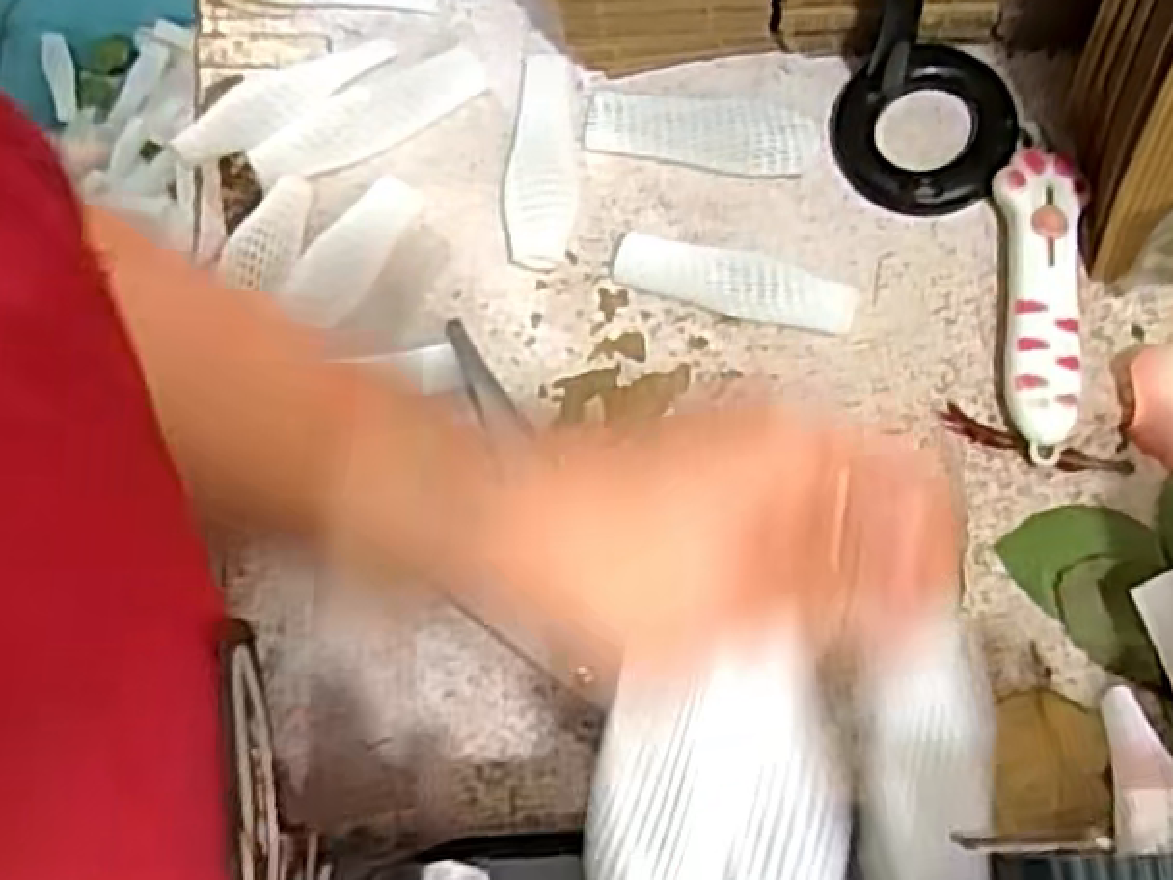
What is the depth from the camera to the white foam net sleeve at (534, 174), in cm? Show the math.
Edges: (540, 53), (540, 271)
Real size across the view ~ 8.0 cm
Apparent size = 271 - 53 = 218 px
Focal length ~ 1230 px
Depth = focal length * real size / apparent size = 1230 * 8.0 / 218 = 45.1 cm
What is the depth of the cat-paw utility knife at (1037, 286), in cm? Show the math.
Edges: (1031, 144), (1047, 467)
Real size across the view ~ 11.7 cm
Apparent size = sqrt((1047 - 1031)**2 + (467 - 144)**2) = 323 px
Depth = focal length * real size / apparent size = 1230 * 11.7 / 323 = 44.6 cm
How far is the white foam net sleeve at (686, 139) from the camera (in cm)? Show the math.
Edges: (585, 115), (820, 148)
Real size across the view ~ 8.8 cm
Apparent size = sqrt((820 - 585)**2 + (148 - 115)**2) = 237 px
Depth = focal length * real size / apparent size = 1230 * 8.8 / 237 = 45.7 cm
